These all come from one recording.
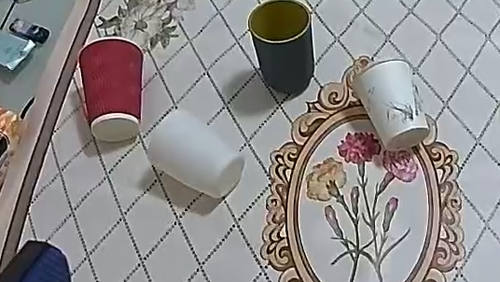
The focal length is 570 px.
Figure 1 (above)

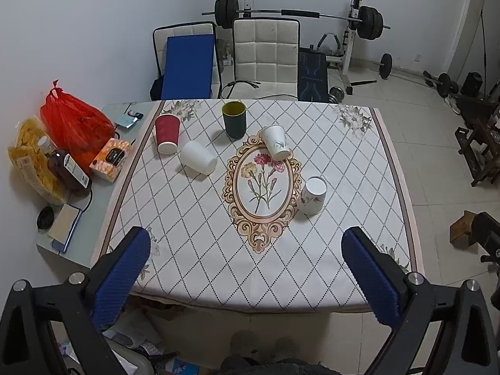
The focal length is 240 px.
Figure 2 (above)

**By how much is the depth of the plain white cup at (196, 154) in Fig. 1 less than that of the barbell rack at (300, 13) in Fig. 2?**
47 in.

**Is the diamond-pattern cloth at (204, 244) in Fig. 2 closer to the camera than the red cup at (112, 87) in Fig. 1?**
Yes.

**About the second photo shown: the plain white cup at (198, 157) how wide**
3 in.

